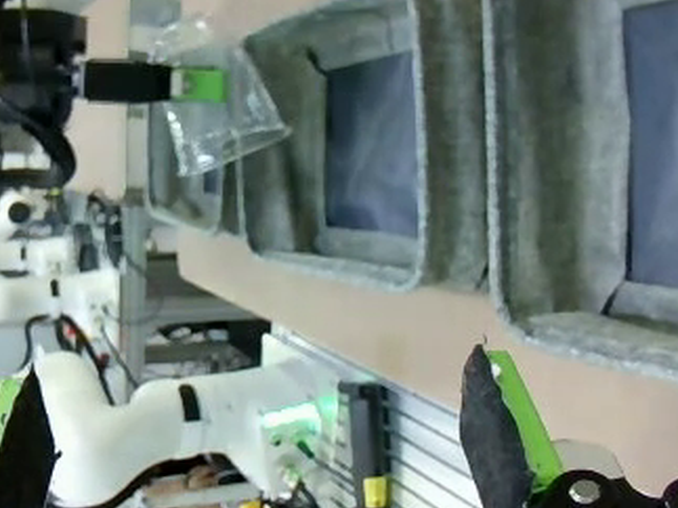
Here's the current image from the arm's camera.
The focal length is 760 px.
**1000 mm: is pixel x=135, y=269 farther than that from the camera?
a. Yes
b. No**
a

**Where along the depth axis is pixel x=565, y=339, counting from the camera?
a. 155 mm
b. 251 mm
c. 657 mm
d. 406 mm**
d

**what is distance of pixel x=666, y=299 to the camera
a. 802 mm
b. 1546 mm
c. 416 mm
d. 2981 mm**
c

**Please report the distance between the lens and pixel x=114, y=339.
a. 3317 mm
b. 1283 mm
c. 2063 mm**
c

